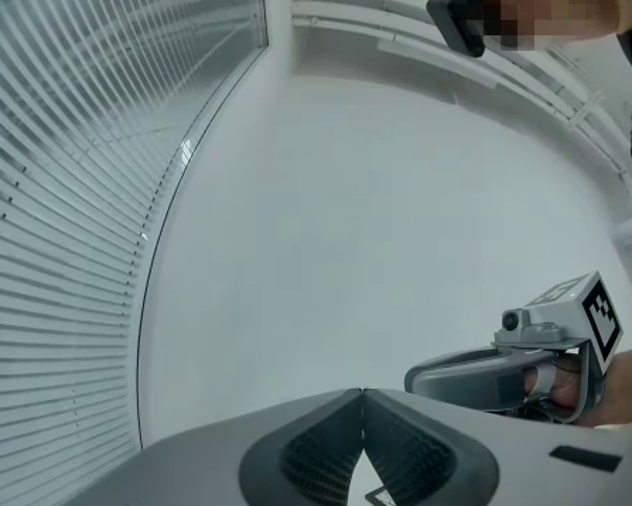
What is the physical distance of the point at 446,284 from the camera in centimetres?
71.2

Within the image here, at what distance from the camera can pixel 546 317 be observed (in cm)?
10.6

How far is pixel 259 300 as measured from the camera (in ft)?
2.13

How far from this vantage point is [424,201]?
0.84 metres

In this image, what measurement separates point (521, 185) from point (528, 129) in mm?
724

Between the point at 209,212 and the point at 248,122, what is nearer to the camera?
the point at 209,212

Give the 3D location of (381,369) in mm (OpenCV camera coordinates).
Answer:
(191, 363, 577)

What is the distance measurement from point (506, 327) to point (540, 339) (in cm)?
4.1

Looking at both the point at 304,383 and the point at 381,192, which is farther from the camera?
the point at 381,192

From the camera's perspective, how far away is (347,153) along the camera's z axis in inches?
36.51

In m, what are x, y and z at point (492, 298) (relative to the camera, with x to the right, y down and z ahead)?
(0.728, 0.177, 0.678)

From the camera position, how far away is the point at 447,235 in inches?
30.99

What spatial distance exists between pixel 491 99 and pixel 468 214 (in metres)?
1.26

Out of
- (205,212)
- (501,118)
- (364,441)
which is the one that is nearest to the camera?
(364,441)

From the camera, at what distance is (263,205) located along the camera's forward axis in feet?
2.57

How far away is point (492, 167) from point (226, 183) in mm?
1323

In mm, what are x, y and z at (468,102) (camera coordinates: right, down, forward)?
(989, -1121, 1123)

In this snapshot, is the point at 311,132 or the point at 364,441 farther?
the point at 311,132

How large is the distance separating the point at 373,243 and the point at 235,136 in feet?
2.19

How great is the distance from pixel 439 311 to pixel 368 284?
11.58 inches

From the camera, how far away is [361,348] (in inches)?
23.46

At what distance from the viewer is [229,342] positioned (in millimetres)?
595

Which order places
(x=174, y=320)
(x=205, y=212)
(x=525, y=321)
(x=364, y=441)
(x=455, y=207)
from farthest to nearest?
1. (x=455, y=207)
2. (x=205, y=212)
3. (x=174, y=320)
4. (x=525, y=321)
5. (x=364, y=441)
